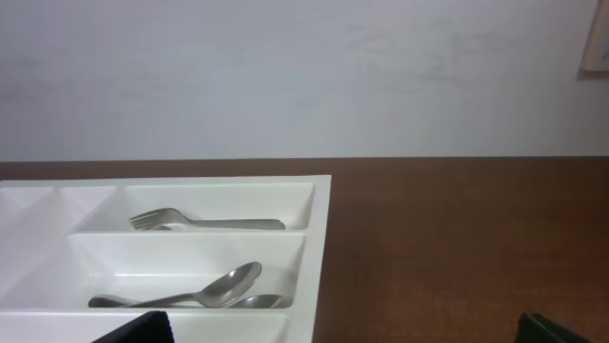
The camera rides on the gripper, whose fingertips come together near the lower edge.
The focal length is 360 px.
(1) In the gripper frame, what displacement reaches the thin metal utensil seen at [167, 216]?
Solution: 21.1 cm left, 13.0 cm down, 31.3 cm forward
